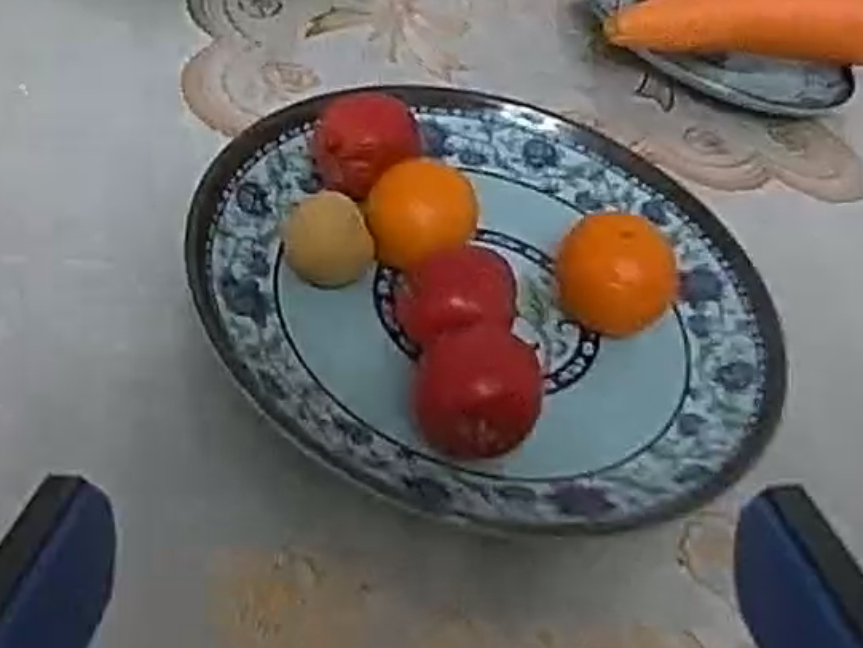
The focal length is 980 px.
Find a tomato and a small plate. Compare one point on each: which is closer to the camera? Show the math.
Tomato: at (472, 379), depth ≈ 22.3 cm
Small plate: at (729, 75), depth ≈ 43.7 cm
Depths: 22.3 < 43.7
Closer: tomato
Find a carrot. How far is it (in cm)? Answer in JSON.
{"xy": [836, 18], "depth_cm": 41.7}
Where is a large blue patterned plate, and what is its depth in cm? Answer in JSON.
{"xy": [650, 422], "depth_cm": 25.9}
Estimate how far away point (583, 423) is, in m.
0.254
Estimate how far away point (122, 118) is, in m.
0.314
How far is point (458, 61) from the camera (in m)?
0.394
